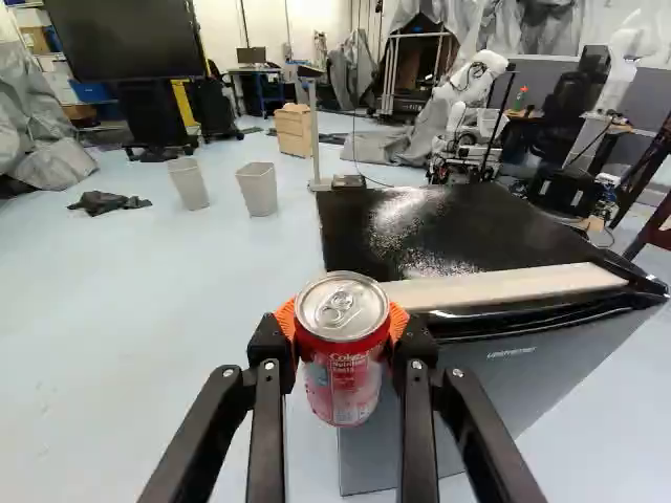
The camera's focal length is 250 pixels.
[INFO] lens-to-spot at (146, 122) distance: 329 centimeters
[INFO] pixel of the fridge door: (516, 375)
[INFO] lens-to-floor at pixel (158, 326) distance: 126 centimeters
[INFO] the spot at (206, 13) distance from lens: 487 centimeters
